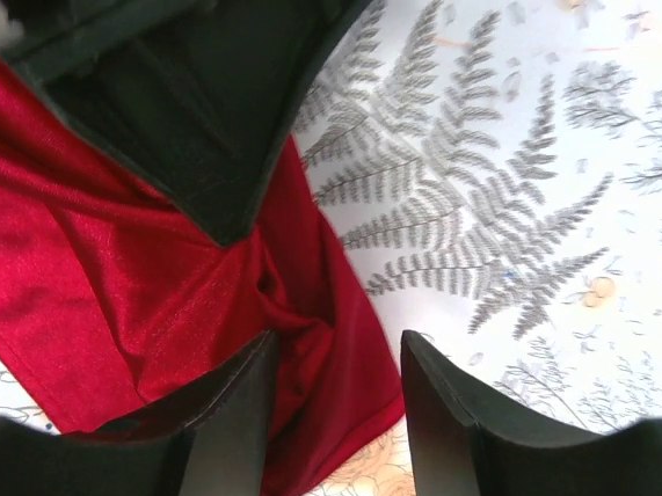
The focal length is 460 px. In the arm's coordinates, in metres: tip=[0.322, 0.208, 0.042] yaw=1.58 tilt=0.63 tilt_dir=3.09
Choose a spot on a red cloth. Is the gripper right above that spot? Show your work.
Red cloth: at (106, 300)
Going straight down, the gripper lands at: (337, 327)
Offset right in the picture ~ -0.084 m
Offset up in the picture ~ 0.008 m
Picture right, in the arm's axes = (cos(yaw), sin(yaw)) = (cos(1.58), sin(1.58)) = (-0.009, 1.000)
Picture up, in the arm's axes = (-sin(yaw), cos(yaw)) = (-1.000, -0.009)
Move = offset right * picture right + offset up * picture up = -0.084 * (-0.009, 1.000) + 0.008 * (-1.000, -0.009) = (-0.007, -0.084) m
Target = tip + move = (0.322, 0.208) + (-0.007, -0.084) = (0.315, 0.124) m
Distance to move = sqrt((-0.007)**2 + (-0.084)**2) = 0.084 m
Lined up (within 0.02 m)? 0.084 >= 0.02, so no
